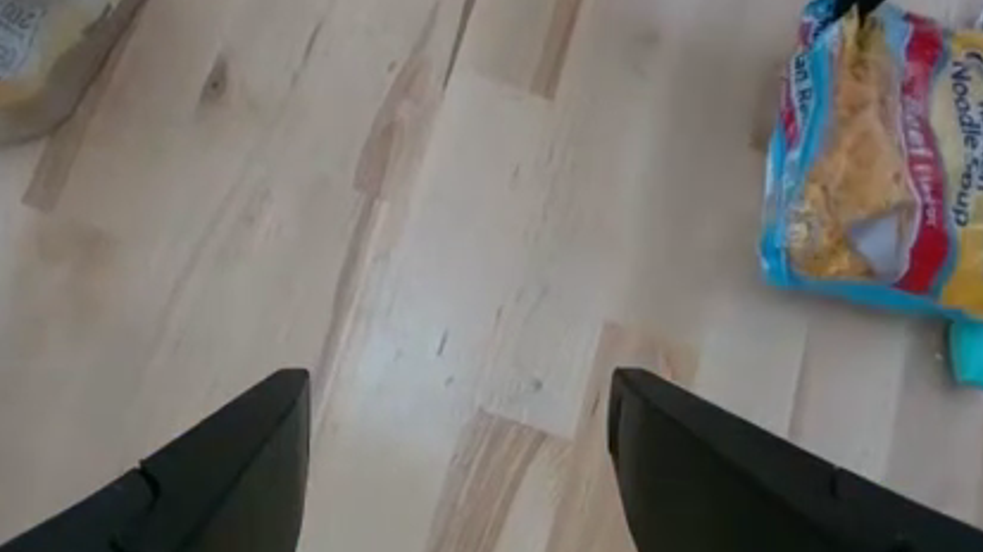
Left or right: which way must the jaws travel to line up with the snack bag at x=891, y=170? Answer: right
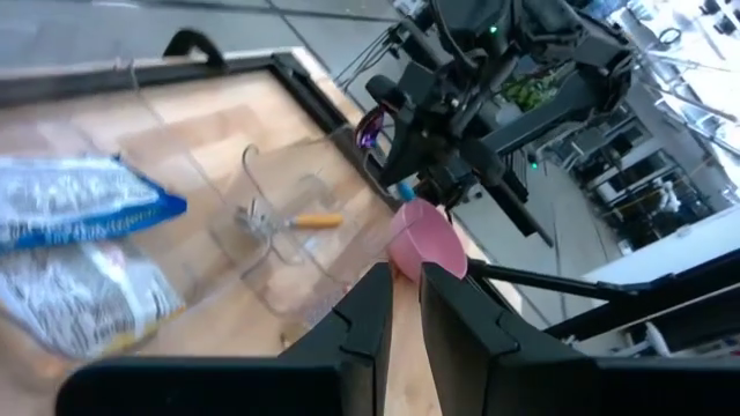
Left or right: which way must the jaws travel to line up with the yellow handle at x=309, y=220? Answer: left
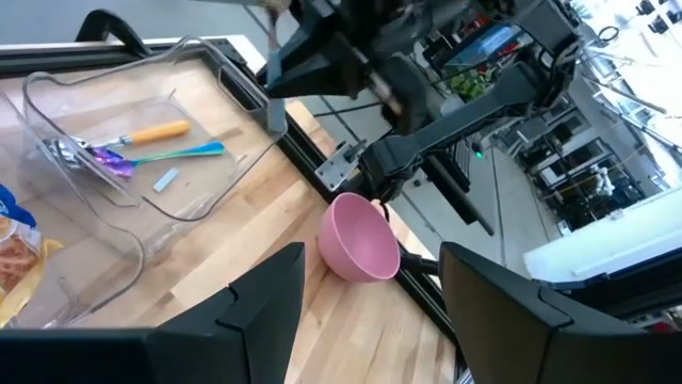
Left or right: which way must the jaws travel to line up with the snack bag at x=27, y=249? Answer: left
